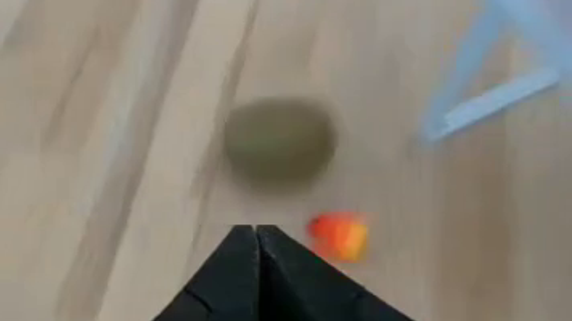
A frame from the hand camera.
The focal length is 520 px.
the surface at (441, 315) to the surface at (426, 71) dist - 172 millimeters
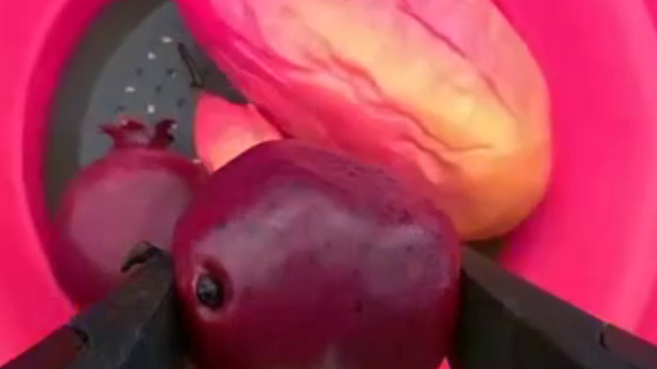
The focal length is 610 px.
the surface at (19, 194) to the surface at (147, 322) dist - 82 millimeters
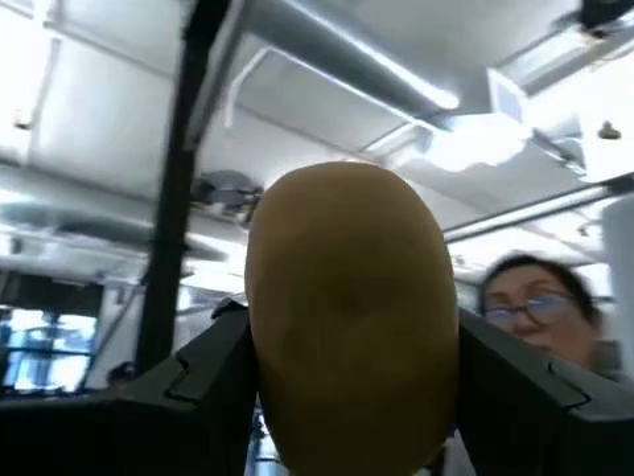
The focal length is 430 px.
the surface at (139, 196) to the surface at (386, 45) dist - 2559 millimeters
